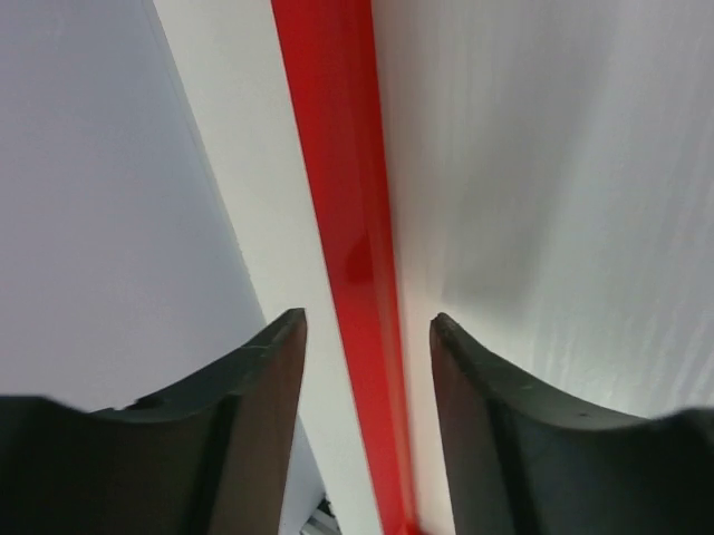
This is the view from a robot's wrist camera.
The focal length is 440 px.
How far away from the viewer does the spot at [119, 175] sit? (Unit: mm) I'd estimate 228 mm.
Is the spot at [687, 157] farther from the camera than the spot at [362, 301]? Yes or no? no
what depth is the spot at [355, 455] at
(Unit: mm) It's roughly 285 mm from the lens.
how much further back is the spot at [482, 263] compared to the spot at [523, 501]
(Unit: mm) That's about 74 mm.
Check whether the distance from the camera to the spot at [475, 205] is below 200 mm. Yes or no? yes
